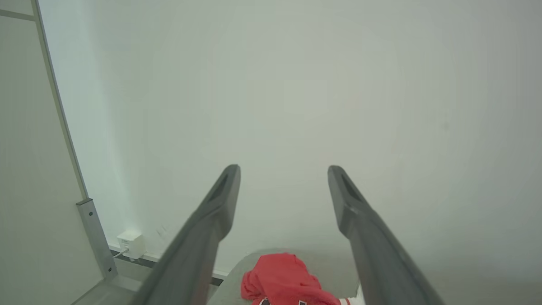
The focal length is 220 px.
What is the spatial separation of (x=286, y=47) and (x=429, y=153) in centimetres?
41.4

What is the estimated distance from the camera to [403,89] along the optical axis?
47.2 centimetres

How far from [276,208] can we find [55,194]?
0.648 metres

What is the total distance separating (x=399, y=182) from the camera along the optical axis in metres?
0.505

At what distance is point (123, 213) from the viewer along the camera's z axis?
0.870 m

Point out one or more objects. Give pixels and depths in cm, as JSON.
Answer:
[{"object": "socket", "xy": [132, 246], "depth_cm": 82.8}]

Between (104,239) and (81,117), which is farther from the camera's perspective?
(81,117)

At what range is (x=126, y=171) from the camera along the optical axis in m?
0.812

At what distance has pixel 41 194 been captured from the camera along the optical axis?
582 mm

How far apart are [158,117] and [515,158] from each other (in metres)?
0.929

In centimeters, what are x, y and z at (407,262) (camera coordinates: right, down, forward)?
(4.0, 3.2, 5.9)

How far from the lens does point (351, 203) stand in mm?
81

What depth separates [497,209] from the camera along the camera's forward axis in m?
0.442

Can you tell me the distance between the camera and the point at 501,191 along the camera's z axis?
17.12 inches

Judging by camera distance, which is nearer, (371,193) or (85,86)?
(371,193)

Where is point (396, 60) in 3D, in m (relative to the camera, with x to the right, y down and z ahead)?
(0.271, -0.198, 0.467)

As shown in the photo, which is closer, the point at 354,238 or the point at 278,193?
the point at 354,238

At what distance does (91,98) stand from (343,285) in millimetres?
996
